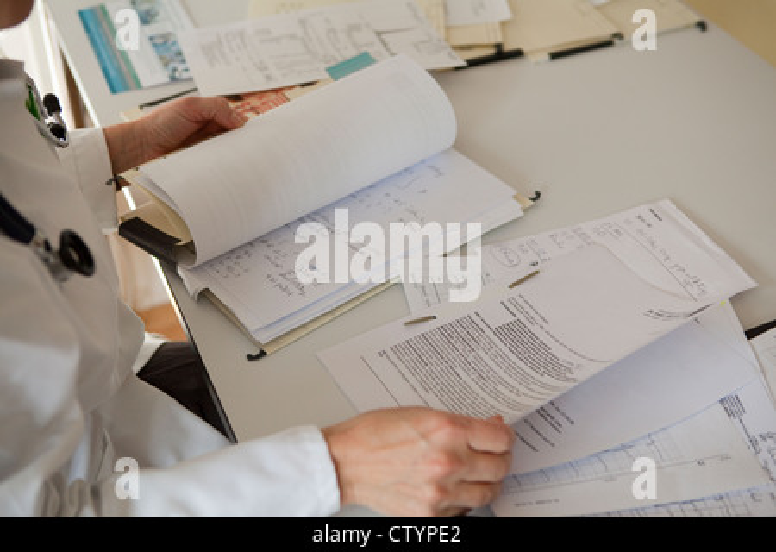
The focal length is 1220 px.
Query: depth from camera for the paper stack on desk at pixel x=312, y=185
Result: 960 mm
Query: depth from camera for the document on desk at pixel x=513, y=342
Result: 861 mm
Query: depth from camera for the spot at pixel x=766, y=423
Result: 822 mm
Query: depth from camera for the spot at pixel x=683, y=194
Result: 1002 mm
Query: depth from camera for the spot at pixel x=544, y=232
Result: 967 mm
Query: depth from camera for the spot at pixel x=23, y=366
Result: 766 mm
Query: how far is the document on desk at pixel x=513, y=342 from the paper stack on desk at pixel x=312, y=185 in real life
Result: 214 mm
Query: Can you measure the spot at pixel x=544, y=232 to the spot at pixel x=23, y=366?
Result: 417 mm
